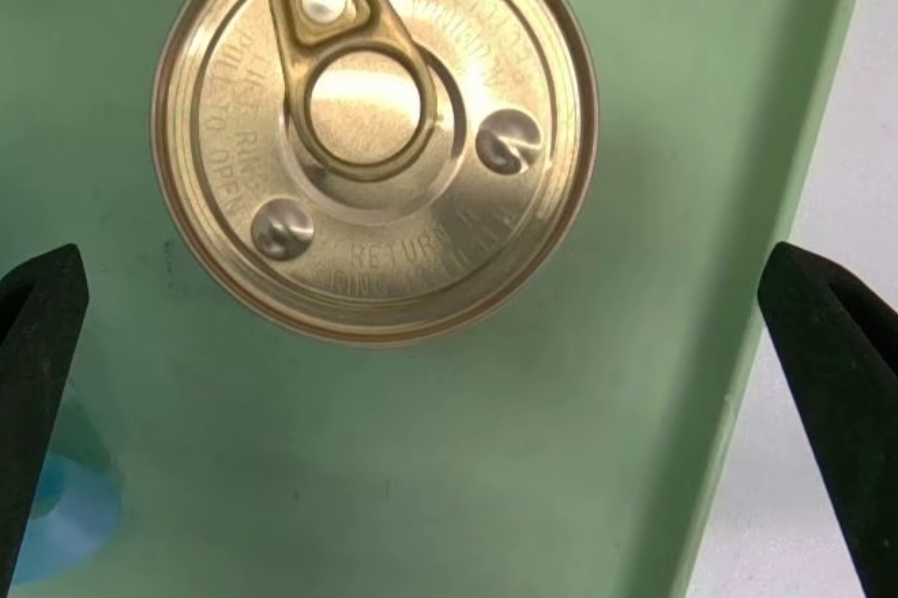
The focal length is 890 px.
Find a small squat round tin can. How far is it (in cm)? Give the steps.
Position in the image: (375, 85)
Edges: (153, 119), (596, 119)
Span in pixels = 596 - 153 = 443 px
Real span ~ 6.7 cm
Distance = focal length * real span / span in pixels = 890 * 6.7 / 443 = 13.5 cm
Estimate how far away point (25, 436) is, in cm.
9.9
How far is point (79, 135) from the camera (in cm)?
17.1
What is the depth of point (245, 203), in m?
0.135
